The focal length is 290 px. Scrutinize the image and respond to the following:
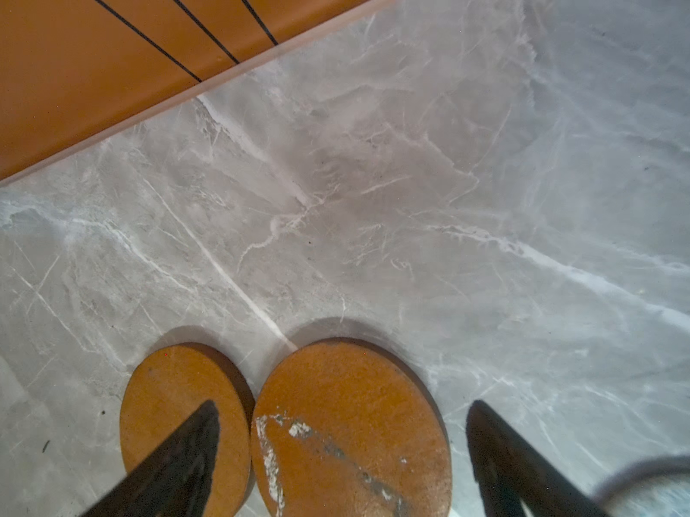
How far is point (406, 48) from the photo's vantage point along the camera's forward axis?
16.1cm

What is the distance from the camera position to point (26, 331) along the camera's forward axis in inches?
10.41

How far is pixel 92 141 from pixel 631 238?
387 mm

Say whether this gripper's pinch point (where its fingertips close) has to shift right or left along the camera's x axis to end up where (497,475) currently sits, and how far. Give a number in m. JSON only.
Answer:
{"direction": "right", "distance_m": 0.043}

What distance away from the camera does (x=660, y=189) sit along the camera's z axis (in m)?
0.12

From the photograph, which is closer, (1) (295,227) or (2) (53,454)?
(1) (295,227)

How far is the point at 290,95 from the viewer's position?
0.604 ft

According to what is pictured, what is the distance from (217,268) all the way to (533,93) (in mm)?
204

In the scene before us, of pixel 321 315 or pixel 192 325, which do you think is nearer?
pixel 321 315

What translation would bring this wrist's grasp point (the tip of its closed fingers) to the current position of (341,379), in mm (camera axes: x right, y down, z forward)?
(-1, 10, 58)

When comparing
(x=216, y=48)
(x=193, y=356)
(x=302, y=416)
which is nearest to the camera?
(x=302, y=416)

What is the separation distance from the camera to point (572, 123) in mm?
134

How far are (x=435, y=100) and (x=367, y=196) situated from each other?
0.06 m

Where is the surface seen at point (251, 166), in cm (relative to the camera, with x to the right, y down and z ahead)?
(-6.2, -5.7, 19.1)

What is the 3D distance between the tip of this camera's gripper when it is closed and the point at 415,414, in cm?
6.1

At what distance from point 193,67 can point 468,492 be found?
1.025ft

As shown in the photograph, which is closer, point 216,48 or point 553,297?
point 553,297

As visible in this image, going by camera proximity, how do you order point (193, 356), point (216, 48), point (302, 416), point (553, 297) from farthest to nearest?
point (216, 48) → point (193, 356) → point (302, 416) → point (553, 297)

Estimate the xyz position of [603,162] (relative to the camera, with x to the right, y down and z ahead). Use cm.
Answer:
(11.6, -4.0, 13.0)

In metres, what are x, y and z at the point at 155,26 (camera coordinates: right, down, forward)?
(-0.124, -0.143, 0.187)

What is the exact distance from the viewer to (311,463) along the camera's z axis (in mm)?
156

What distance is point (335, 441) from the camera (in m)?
0.15

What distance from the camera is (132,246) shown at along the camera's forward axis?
224mm

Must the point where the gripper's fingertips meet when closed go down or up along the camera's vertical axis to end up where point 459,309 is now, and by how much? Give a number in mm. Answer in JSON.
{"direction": "up", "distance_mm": 26}

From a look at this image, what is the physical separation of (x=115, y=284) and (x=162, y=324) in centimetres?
5.8

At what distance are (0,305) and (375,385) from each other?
375 millimetres

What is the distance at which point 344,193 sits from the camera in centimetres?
16.9
